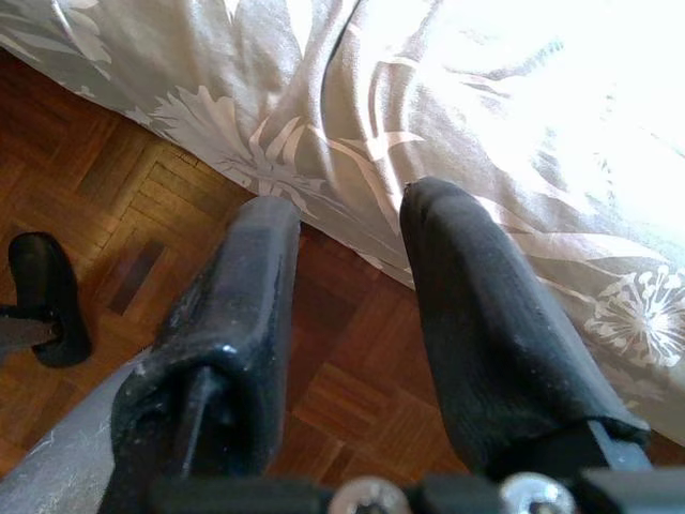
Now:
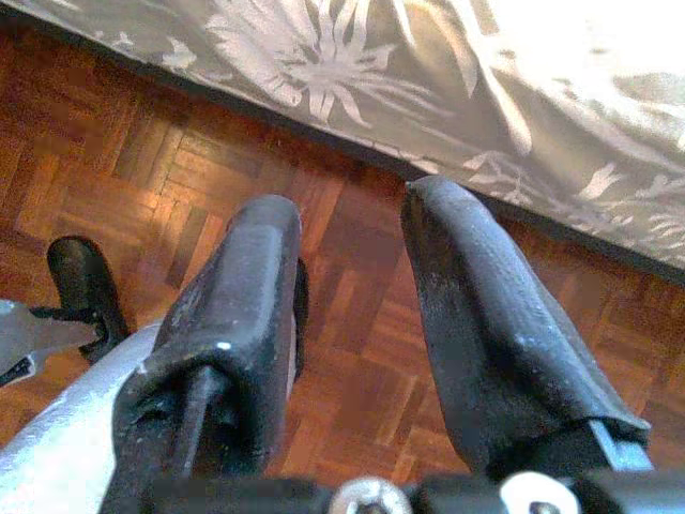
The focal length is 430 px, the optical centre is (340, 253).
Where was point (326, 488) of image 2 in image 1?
on the gripper
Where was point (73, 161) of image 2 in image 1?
[38, 171]
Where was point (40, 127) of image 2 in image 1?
[11, 132]
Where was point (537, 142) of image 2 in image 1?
hidden
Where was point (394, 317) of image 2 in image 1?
[332, 380]
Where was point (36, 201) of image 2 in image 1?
out of view
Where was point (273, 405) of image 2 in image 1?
on the gripper
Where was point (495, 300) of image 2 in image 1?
on the gripper
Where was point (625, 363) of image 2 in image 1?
hidden
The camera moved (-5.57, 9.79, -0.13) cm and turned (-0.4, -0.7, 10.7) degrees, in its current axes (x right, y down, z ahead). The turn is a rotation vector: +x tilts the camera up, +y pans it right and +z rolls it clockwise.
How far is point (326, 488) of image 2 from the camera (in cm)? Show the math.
In image 1: it moves with the camera, so can't triangulate
Estimated depth ≈ 5.4 cm
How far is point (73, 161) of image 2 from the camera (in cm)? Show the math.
In image 1: (38, 171)
Lens distortion: small
Corrected for the turn = (38, 171) rotated by (0.4, 0.7, -10.7) degrees = (35, 225)
Disparity in y = 225 − 161 = 64 px
Pixels from centre = 225 − 253 = -28 px
Depth = (focal length × move down − pixels from centre × move ahead) / disparity = (430 × 9.79 − (-28) × (-0.13)) / 64 = (4209.7 − 3.64) / 64 = 4206.06 / 64 = 65.7 cm
